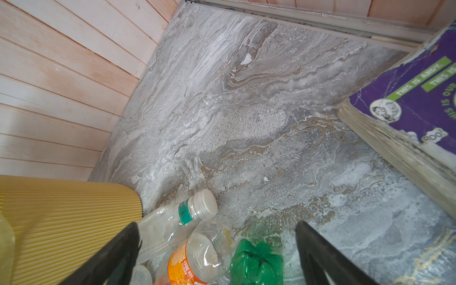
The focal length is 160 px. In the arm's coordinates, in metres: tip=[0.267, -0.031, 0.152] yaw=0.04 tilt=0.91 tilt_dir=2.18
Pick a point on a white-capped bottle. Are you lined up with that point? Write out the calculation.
White-capped bottle: at (165, 228)
Going straight down, the gripper lands at: (281, 207)
Gap right in the picture ~ -0.160 m
Gap up in the picture ~ -0.033 m
Picture right, in the arm's axes = (cos(yaw), sin(yaw)) = (cos(0.04), sin(0.04)) = (0.999, 0.040)
Picture up, in the arm's axes = (-sin(yaw), cos(yaw)) = (-0.040, 0.999)
Move = gap right * picture right + gap up * picture up = -0.160 * (0.999, 0.040) + (-0.033) * (-0.040, 0.999) = (-0.159, -0.039) m
New position = tip + move = (0.267, -0.031) + (-0.159, -0.039) = (0.108, -0.070) m
Distance to move = sqrt((-0.159)**2 + (-0.039)**2) = 0.164 m
Lined up (within 0.02 m)? 0.164 >= 0.02, so no
